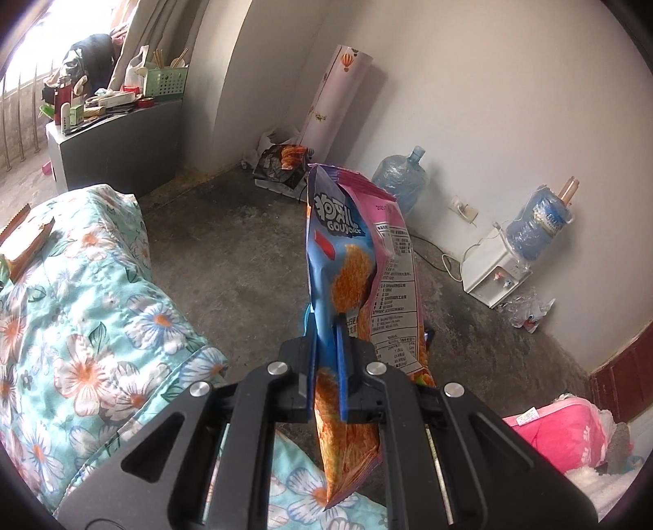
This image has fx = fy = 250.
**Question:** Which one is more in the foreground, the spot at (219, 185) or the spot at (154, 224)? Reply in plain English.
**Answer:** That's the spot at (154, 224).

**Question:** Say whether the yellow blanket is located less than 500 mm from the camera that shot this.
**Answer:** The camera can't see the yellow blanket from here.

